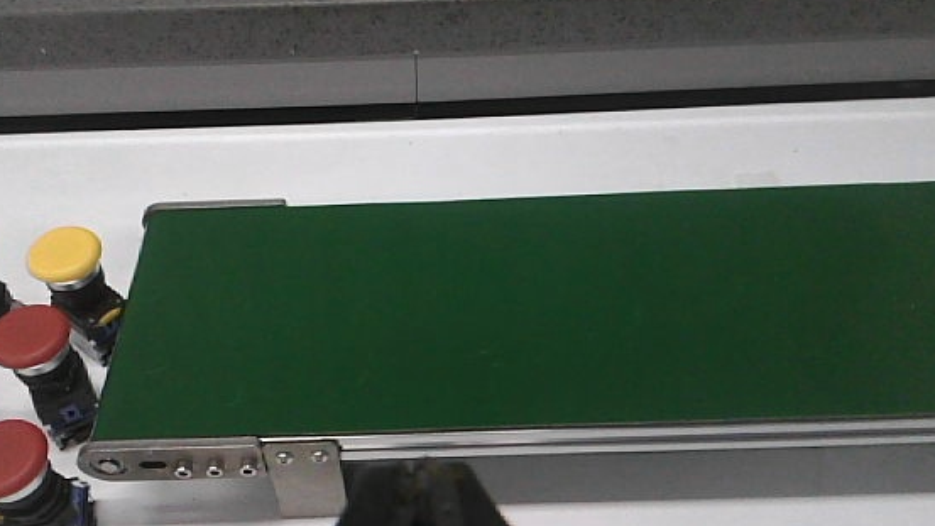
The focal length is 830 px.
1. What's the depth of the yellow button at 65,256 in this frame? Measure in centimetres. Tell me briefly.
The yellow button at 65,256 has a depth from the camera of 43.2 centimetres.
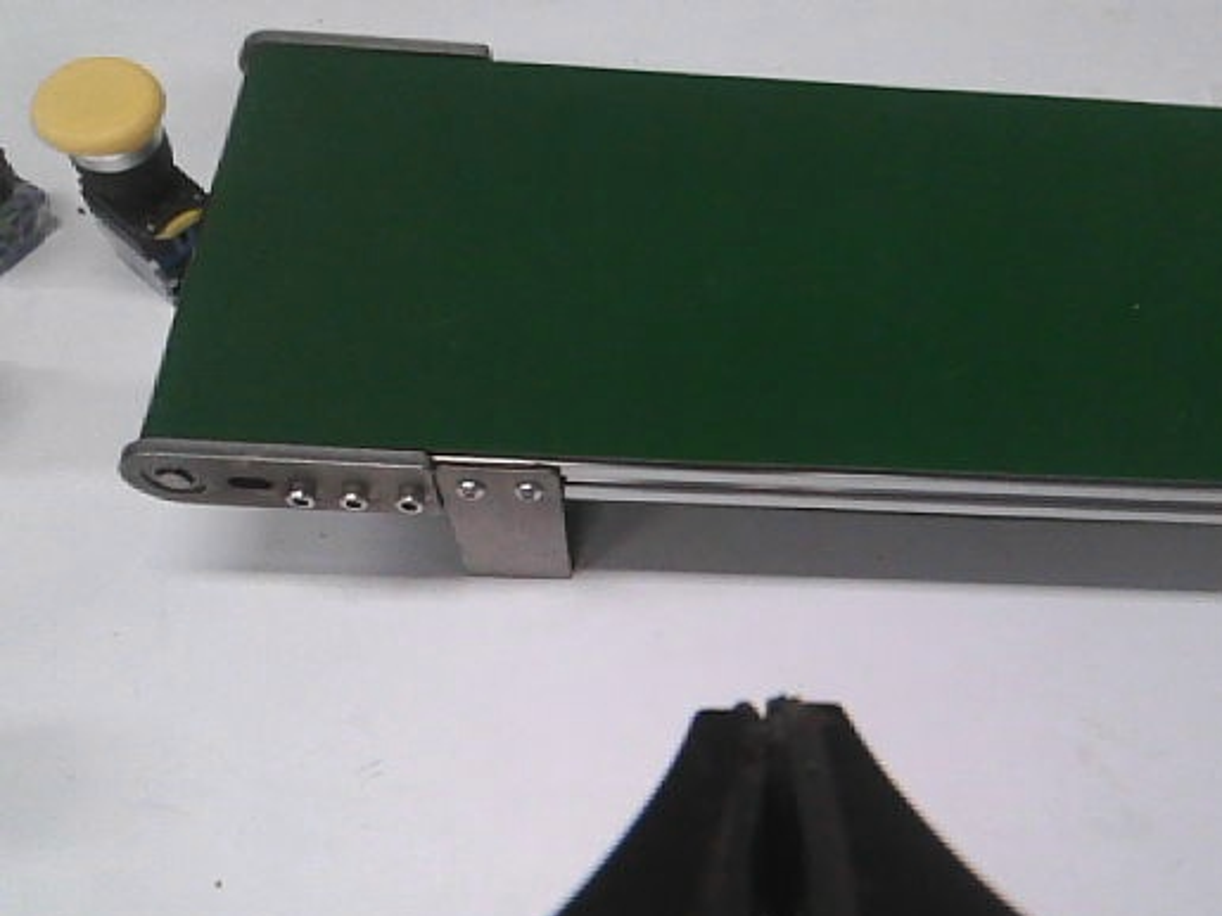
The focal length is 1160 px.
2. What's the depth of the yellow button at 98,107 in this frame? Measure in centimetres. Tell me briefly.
The yellow button at 98,107 has a depth from the camera of 35.1 centimetres.
